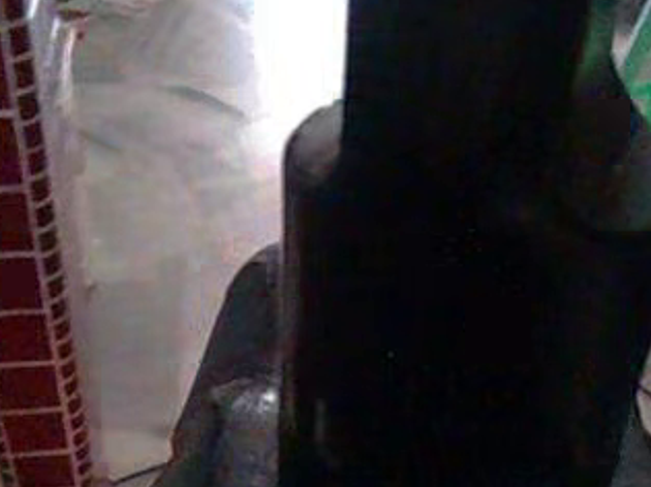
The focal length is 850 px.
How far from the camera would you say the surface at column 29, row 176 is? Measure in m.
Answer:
0.507 m.
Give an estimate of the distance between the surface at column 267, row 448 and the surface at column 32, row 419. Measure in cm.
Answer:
61.1 cm.
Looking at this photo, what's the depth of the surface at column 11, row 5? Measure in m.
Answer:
0.451 m.
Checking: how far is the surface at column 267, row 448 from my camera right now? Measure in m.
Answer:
0.066 m.
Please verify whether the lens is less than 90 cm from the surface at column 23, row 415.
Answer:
Yes.
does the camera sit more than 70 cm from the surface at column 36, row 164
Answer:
No.
